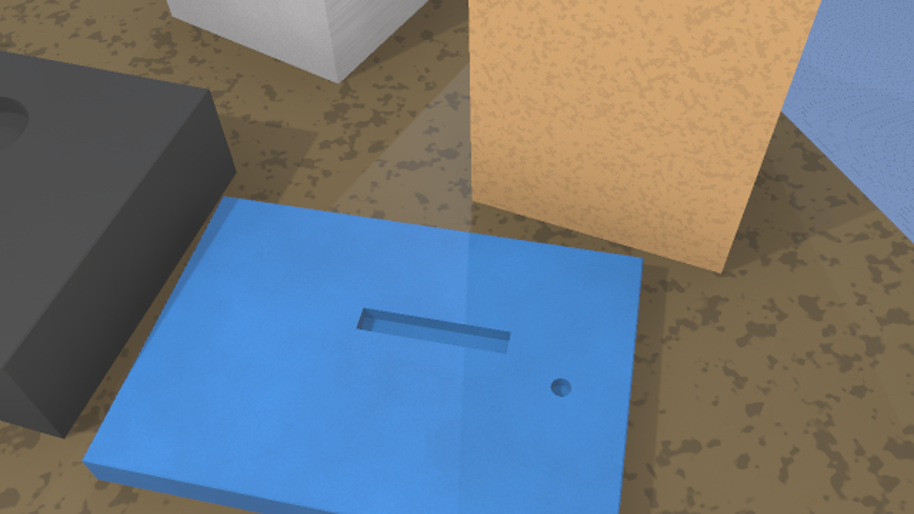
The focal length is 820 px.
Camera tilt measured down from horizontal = 51°
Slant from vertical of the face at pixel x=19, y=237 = 90°
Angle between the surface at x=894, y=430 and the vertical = 90°
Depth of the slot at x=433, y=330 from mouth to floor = 0.6 cm
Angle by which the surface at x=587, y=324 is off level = 0°
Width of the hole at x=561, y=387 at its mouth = 0.6 cm
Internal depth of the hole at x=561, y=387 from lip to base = 0.4 cm
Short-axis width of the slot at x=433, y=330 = 0.9 cm
